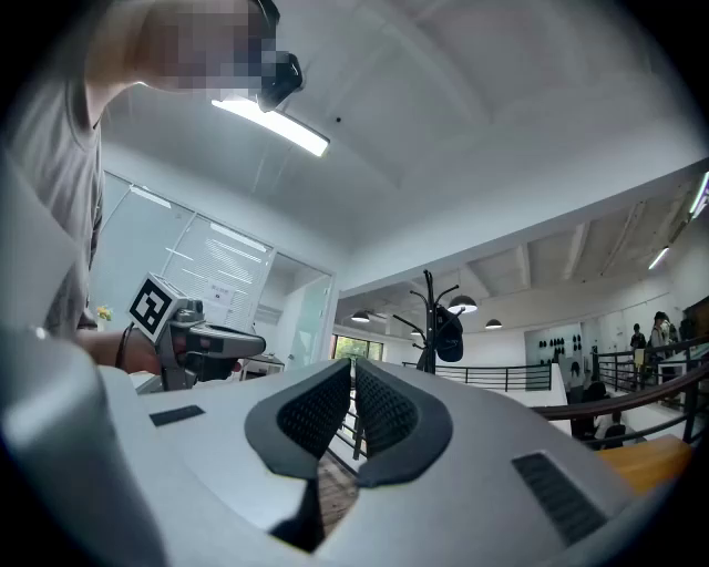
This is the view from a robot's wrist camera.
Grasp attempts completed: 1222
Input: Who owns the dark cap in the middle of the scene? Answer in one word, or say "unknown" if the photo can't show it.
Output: Unknown
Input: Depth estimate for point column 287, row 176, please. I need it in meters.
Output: 2.30
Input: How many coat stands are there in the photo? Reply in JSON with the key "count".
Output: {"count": 1}
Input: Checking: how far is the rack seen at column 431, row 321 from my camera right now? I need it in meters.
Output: 0.76
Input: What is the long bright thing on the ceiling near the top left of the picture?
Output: A ceiling light
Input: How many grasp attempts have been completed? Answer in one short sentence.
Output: 1222 grasp attempts have been completed.
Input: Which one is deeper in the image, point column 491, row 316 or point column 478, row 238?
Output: point column 491, row 316
